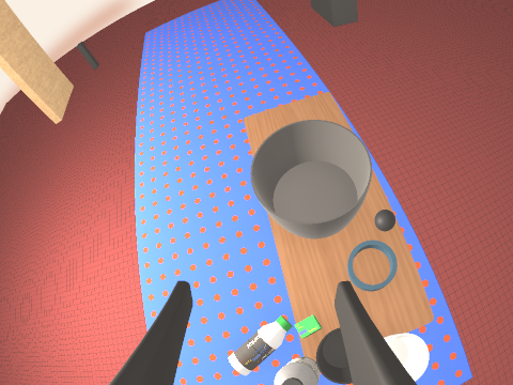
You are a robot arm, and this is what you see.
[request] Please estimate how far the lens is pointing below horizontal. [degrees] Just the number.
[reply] 58
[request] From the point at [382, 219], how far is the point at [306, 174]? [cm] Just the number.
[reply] 20
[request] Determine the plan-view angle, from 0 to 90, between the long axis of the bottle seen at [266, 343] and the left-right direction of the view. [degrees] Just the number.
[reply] 43
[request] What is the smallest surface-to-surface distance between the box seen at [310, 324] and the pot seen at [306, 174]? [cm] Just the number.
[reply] 14
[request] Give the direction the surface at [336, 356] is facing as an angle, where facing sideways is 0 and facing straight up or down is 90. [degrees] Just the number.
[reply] 90
